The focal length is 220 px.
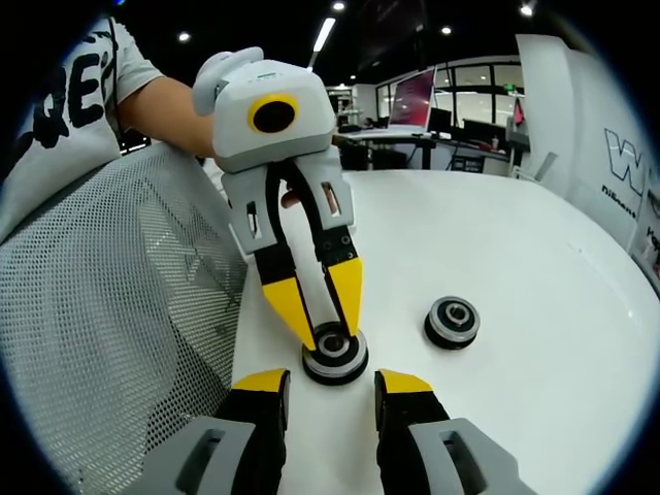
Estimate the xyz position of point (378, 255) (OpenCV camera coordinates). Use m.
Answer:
(0.053, -0.008, 0.241)

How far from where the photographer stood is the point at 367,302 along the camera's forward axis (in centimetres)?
18.6

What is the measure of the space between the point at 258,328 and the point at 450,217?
1.050 feet

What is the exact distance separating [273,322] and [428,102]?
683 mm

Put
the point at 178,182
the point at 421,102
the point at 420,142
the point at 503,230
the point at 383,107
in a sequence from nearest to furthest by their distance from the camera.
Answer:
the point at 178,182, the point at 503,230, the point at 421,102, the point at 420,142, the point at 383,107

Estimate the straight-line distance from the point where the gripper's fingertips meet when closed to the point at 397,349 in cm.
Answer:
4.9

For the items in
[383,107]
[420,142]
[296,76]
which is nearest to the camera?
[296,76]

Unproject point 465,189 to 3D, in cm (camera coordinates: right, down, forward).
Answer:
(32.7, -17.9, 44.1)

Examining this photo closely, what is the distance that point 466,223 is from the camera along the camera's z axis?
11.71 inches

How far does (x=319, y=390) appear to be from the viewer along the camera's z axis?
0.127m

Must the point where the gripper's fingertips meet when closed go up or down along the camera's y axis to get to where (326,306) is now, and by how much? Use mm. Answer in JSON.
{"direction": "up", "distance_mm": 24}

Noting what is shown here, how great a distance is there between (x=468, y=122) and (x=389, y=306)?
3.181 metres

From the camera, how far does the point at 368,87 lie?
141.73 inches

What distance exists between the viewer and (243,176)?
0.133 metres

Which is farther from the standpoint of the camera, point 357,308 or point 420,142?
point 420,142

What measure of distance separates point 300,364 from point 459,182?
58.3 cm

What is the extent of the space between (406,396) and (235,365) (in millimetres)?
127

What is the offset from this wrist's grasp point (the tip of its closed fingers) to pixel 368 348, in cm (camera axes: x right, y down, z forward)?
(2.3, 0.1, 2.5)

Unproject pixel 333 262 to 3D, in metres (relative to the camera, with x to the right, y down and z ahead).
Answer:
(0.001, 0.000, 0.133)

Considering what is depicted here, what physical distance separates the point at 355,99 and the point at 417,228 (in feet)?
16.251

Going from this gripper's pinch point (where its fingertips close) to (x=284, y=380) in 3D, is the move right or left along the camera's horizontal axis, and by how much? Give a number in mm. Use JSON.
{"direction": "left", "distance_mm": 27}

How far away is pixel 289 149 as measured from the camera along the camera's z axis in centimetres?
12.3

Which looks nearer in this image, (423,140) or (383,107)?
(423,140)

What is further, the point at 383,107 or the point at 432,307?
the point at 383,107

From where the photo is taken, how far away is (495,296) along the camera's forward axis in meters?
0.174

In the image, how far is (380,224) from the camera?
301mm

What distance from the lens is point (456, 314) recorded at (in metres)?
0.143
